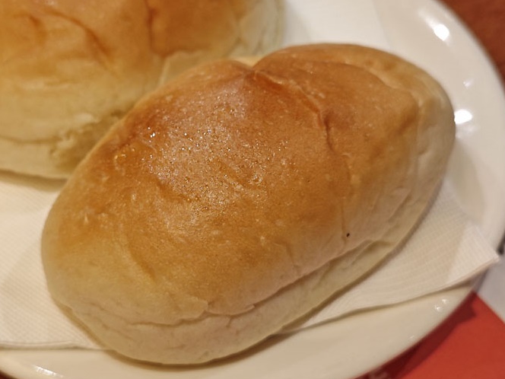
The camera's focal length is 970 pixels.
| the bread roll at (x=245, y=198) grasp width (cm) | 5.8 |
| the bread roll at (x=245, y=198) measured length (cm) | 9.6 |
| camera proximity the folded napkin at (x=14, y=211) vs the bread roll at (x=245, y=198) | bread roll |
